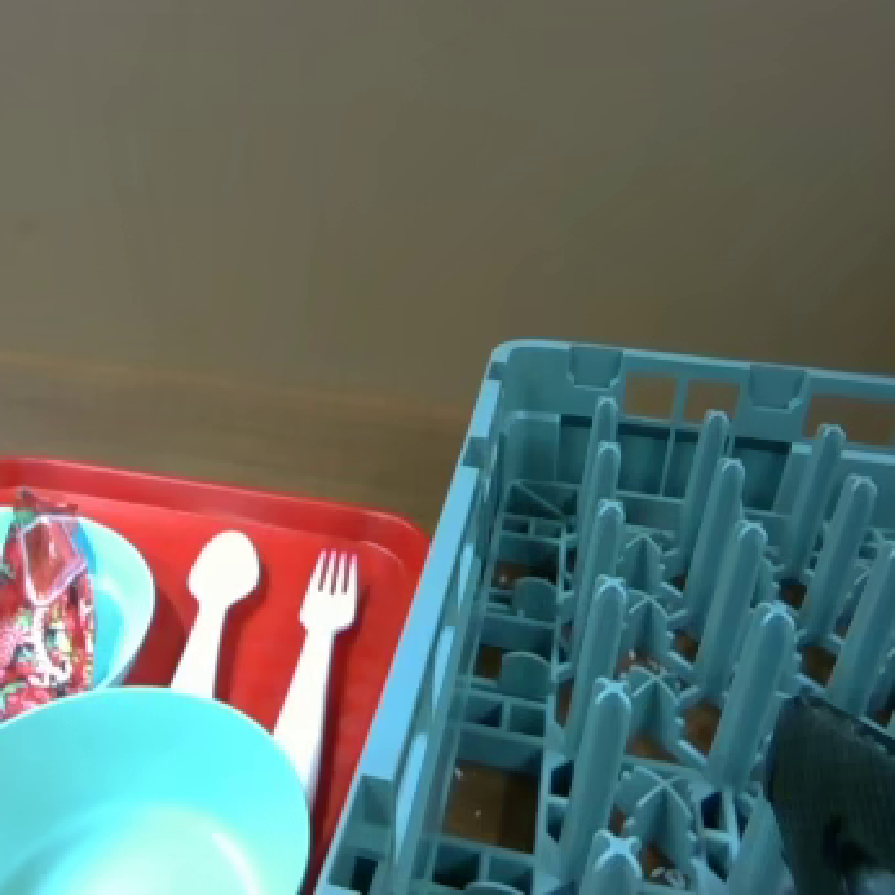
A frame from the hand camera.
**Question:** If the arm reached for the image centre instead of the large square grey plastic crate at pixel x=875, y=606, which way would it be off from the large square grey plastic crate at pixel x=875, y=606, left or right?
**Answer:** Left.

**Question:** Is nudging the red printed snack wrapper to the right in the camera frame the way to close the gap between it and the gripper?
**Answer:** Yes.

**Question:** If someone crossed the red printed snack wrapper over to the gripper's opposite side, would it move right or left as seen by the camera?
**Answer:** Right.

**Question:** Suppose the red serving tray at pixel x=166, y=516 moved straight down the image without any sideways drift. Would it end up in the right half of the frame?
**Answer:** No.

**Question:** Should the camera swing right or left to bring the red serving tray at pixel x=166, y=516 toward the centre of the view?
**Answer:** Left.

